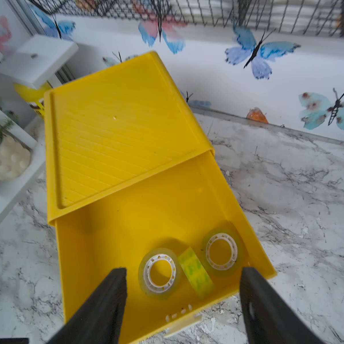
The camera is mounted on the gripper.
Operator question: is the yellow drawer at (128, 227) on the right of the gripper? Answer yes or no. no
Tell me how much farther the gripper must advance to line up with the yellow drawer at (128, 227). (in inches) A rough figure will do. 5 in
